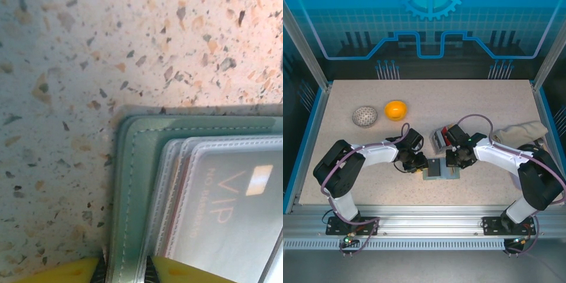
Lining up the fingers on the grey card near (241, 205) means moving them 4.1 cm to the right and 1.7 cm up.
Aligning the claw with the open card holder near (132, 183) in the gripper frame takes 0.2 cm to the right and 3.3 cm up.
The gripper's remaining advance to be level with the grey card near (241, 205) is 1.4 cm.
